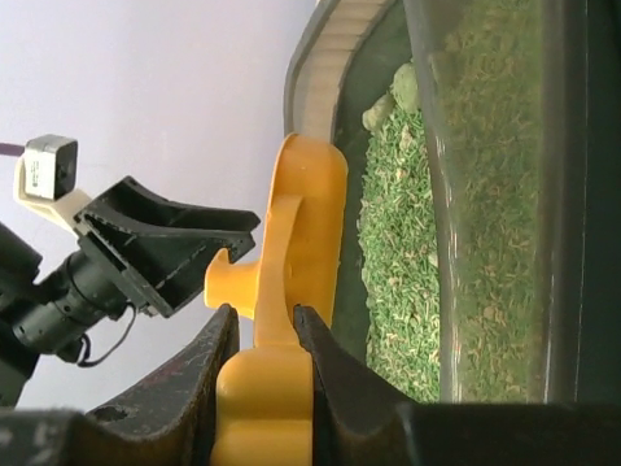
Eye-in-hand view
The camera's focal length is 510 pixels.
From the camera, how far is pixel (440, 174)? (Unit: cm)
About 19.0 cm.

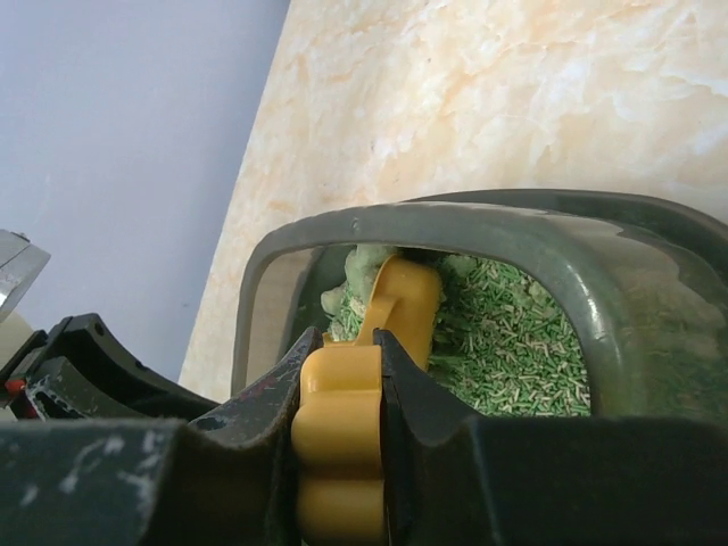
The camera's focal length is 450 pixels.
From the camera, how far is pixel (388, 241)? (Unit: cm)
About 16.1 cm.

